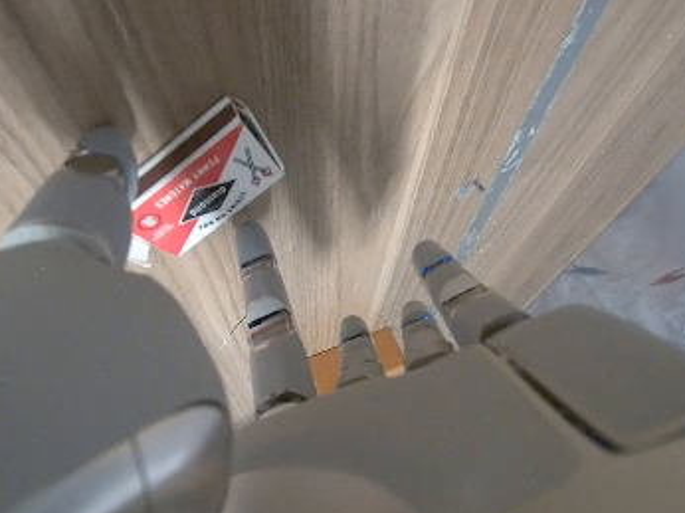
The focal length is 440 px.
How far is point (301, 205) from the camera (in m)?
0.209
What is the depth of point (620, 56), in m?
0.235
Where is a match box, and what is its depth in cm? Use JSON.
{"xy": [202, 179], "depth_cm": 14.8}
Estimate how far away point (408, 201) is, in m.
0.254
